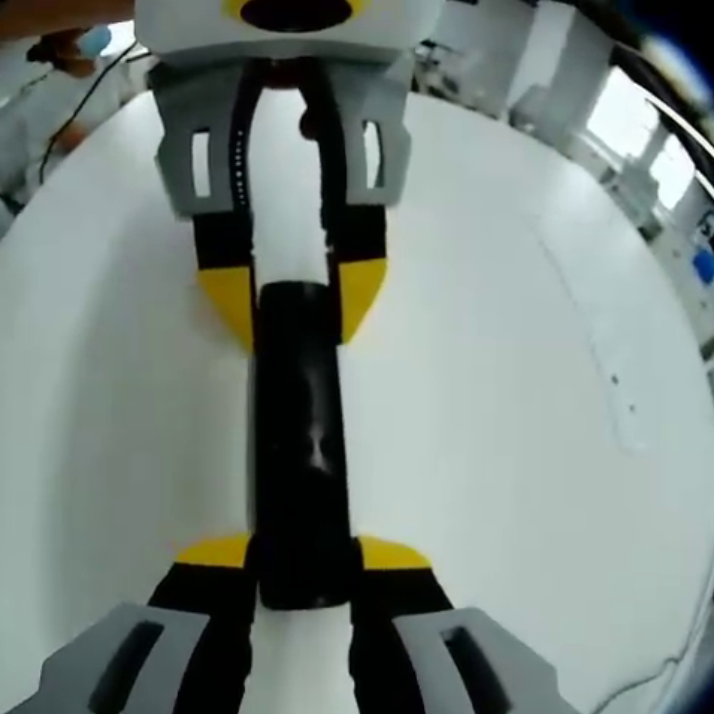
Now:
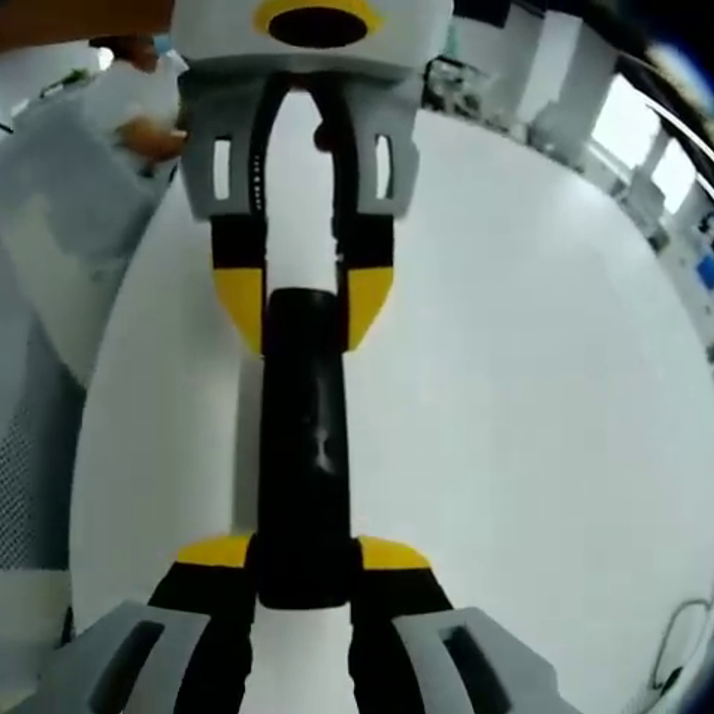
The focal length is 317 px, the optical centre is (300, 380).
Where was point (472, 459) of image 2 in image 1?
[154, 472]
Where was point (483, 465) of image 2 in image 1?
[168, 483]
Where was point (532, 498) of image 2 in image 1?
hidden
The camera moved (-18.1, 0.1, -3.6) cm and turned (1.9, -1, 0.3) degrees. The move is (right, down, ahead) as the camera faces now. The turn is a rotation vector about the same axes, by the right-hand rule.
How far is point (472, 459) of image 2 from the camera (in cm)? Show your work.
Match in image 1: (154, 472)
Lens distortion: too large to triangulate
Estimated depth ~ 17.7 cm
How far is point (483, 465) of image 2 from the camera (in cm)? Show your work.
Match in image 1: (168, 483)
Lens distortion: too large to triangulate
Estimated depth ~ 17.5 cm
